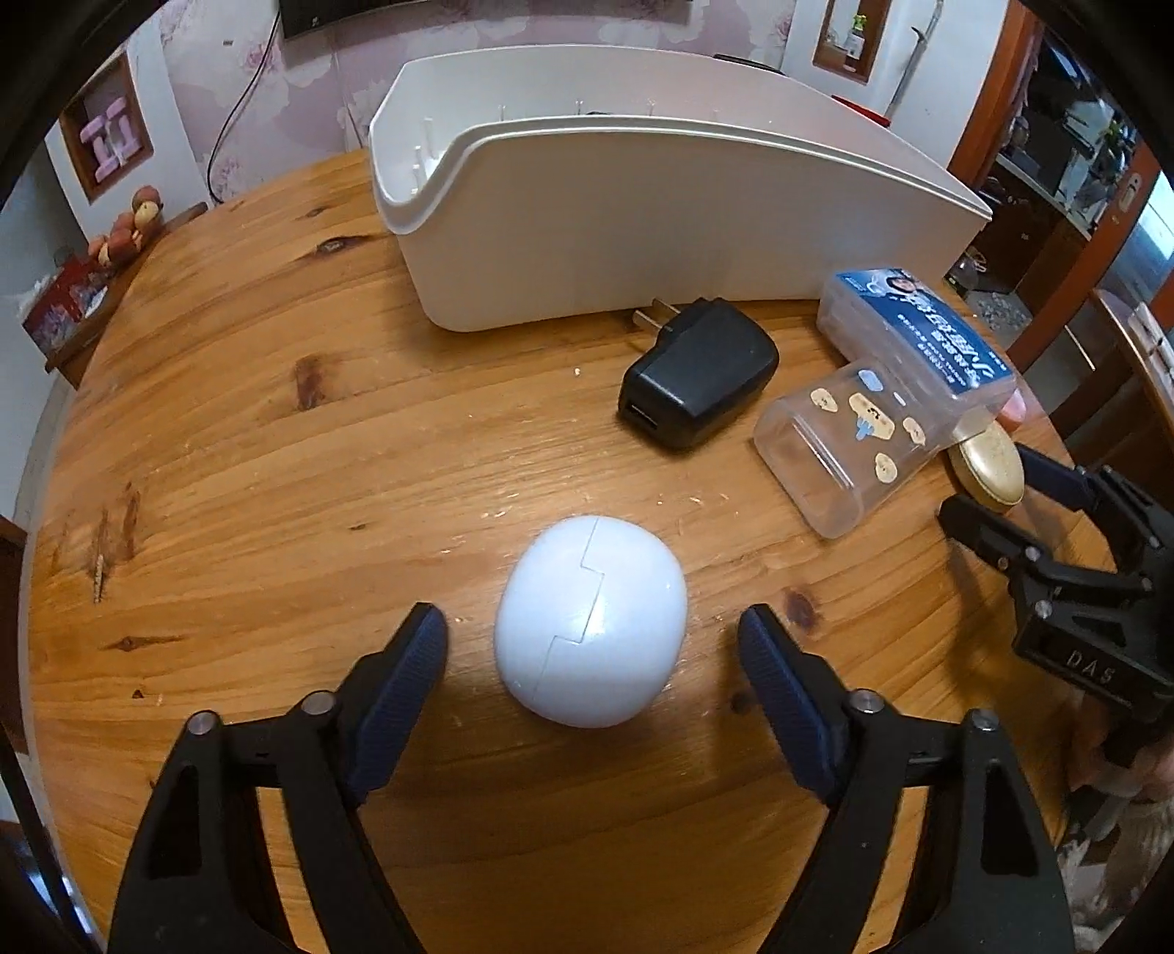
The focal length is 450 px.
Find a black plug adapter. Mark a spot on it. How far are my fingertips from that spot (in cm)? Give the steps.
Where the fingertips would meet: at (588, 609), depth ≈ 13.1 cm
Black plug adapter: at (711, 359), depth ≈ 13.7 cm
Forward = object depth - fingertip depth = 13.7 - 13.1 = 0.6 cm
Right of the fingertips ≈ 3.9 cm
Down from the fingertips ≈ -7.7 cm
Straight-line distance = sqrt(forward^2 + right^2 + down^2) = sqrt(0.6^2 + 3.9^2 + (-7.7)^2) = 8.7 cm
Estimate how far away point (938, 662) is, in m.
0.116
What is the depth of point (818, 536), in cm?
13.6
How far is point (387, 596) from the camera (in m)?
0.119
